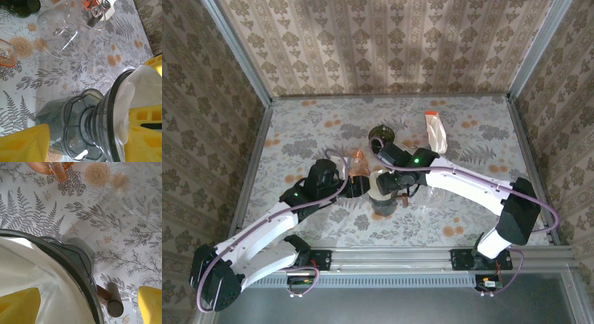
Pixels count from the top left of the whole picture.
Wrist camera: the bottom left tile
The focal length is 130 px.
| the smoky grey dripper at pixel x=79, y=263 lateral offset from the gripper axis | Left by 0.009m |
| the smoky grey dripper at pixel x=79, y=263 depth along approach from the gripper tips | 0.044m |
